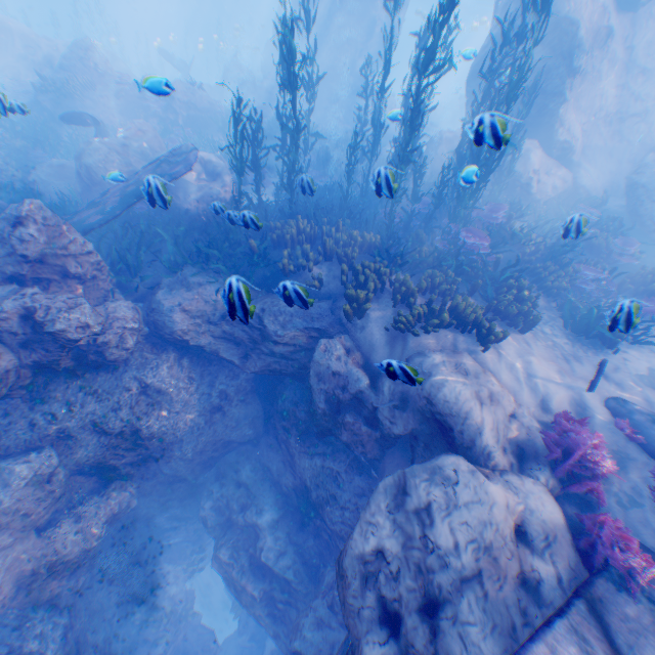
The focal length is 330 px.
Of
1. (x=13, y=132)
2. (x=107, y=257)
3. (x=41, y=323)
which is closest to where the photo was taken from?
(x=41, y=323)

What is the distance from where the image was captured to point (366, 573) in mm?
5078

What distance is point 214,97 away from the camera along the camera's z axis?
2941 cm

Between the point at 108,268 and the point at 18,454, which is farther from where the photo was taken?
the point at 108,268

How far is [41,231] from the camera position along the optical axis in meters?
6.68

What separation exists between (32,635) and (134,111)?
916 inches

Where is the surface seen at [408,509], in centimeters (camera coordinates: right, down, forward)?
(132, 295, 532)

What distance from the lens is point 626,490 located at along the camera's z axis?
5.69 m

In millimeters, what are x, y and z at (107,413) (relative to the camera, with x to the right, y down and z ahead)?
(-5216, 2055, 7781)

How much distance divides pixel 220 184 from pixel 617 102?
61.2 feet

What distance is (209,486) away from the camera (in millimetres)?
10664

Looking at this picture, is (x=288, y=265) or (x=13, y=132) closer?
(x=288, y=265)

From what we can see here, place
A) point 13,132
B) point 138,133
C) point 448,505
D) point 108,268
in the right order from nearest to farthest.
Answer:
point 448,505 < point 108,268 < point 138,133 < point 13,132

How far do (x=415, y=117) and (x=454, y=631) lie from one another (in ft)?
34.6

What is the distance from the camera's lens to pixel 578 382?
297 inches

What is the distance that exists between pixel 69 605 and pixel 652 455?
41.9 ft

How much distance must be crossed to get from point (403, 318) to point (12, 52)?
32.5 meters

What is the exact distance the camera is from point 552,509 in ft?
16.6

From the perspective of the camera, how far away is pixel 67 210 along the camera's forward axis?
36.8 ft

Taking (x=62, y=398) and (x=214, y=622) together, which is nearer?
(x=62, y=398)

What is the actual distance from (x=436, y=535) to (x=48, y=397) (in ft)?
27.3

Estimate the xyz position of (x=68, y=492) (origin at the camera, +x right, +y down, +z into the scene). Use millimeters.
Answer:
(-6387, 4069, 8062)

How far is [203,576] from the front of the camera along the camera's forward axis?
17.5 metres
